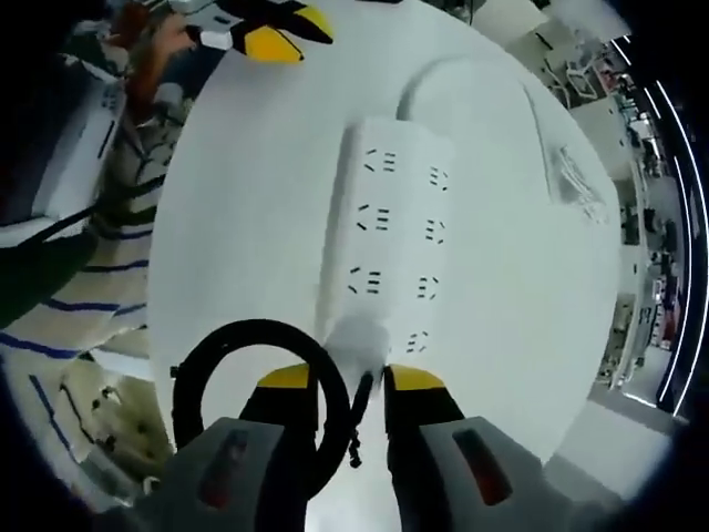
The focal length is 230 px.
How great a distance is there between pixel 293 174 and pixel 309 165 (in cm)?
1.5

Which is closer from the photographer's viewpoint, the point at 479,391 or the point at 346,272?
the point at 346,272

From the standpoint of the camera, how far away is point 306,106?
16.9 centimetres

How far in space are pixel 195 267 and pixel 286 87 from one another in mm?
178

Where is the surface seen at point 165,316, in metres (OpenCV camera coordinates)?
(-0.162, 0.044, 0.152)

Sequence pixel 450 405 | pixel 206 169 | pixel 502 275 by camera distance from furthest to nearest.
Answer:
pixel 502 275
pixel 206 169
pixel 450 405

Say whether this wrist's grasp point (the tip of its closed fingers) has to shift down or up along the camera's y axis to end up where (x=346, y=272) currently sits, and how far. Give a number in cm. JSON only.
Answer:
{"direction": "up", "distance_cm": 5.1}

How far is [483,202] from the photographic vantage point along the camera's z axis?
21.7cm

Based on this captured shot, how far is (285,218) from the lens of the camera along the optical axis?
173 mm

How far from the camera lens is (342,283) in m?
0.166

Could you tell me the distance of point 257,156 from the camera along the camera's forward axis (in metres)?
0.163

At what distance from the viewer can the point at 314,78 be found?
0.549 ft

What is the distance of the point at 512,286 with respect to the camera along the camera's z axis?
236mm

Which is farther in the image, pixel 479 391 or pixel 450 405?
pixel 479 391

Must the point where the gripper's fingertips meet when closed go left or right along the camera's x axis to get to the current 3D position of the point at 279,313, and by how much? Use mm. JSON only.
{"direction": "left", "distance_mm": 69}

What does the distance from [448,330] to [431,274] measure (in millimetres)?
79

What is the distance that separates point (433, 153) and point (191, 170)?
20.3 cm

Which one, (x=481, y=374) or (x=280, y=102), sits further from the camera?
(x=481, y=374)

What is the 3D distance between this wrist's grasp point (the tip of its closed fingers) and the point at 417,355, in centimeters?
6.9

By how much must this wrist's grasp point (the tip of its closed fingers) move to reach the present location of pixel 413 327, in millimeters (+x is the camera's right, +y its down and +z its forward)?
(36, -8, 46)

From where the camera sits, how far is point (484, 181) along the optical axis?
0.711ft

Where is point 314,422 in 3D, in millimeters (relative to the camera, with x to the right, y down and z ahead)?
(-14, 58, 72)

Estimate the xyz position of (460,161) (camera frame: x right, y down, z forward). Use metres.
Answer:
(0.111, -0.108, 0.207)

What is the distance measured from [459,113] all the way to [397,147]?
0.129 meters

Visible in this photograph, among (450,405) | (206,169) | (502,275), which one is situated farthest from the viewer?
(502,275)

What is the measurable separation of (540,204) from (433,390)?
31.5 centimetres

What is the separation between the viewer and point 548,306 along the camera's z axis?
264 mm
